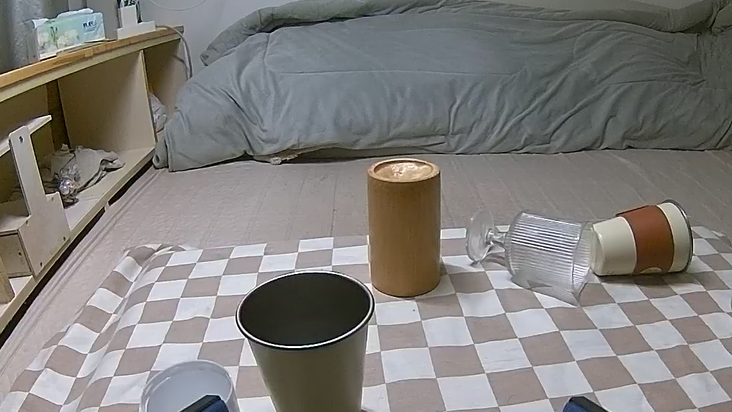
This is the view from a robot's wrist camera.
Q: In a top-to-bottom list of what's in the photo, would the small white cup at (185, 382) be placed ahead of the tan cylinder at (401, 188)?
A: No
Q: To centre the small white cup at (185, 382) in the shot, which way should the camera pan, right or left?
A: Left
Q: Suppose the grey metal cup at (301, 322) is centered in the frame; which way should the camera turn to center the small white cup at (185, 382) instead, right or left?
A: Left
